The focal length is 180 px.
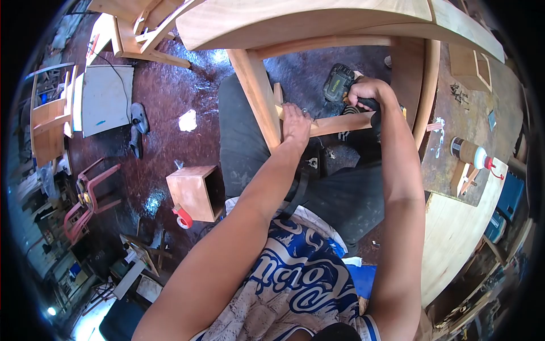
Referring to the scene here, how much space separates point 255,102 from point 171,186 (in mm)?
930

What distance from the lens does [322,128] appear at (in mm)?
542

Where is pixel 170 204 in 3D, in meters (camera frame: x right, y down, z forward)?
(-0.926, 0.229, 1.347)

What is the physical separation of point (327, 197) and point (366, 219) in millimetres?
124

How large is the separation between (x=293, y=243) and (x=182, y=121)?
109.1 cm

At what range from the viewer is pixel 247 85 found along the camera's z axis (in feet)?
0.951

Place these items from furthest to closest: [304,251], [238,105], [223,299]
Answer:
[238,105], [304,251], [223,299]

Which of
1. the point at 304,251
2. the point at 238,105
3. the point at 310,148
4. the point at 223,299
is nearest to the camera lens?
the point at 223,299

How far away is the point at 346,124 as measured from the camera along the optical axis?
0.533 metres

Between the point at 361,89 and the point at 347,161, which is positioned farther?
the point at 347,161

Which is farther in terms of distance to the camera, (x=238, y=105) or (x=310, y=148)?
(x=310, y=148)

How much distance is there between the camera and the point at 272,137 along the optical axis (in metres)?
0.396

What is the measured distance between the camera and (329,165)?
0.978 meters

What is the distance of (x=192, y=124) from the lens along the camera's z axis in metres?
1.007

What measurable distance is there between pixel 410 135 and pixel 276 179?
271 mm

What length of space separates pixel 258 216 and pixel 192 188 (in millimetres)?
843

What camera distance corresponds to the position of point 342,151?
3.065ft

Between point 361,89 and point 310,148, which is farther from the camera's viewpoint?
point 310,148

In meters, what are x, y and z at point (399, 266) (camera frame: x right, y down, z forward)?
(0.181, 0.126, 0.179)

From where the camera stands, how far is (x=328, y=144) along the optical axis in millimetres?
918

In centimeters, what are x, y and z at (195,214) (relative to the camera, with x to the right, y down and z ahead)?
(-51.6, 23.1, 104.3)

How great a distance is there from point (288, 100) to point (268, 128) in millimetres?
595

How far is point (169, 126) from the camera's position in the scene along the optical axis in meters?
1.039
